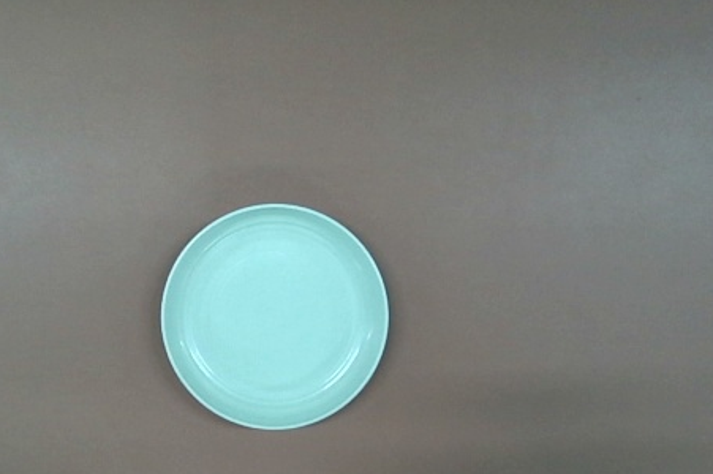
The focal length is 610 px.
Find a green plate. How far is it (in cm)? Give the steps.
Position in the image: (274, 307)
Edge pixels: (162, 316), (388, 316)
Size in pixels = 388 - 162 = 226 px
Physical size ~ 19.9 cm
Distance from the camera = focal length * physical size / size in pixels = 610 * 19.9 / 226 = 53.7 cm
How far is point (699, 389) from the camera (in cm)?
56.4
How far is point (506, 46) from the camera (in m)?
0.530
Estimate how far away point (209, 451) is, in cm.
58.0
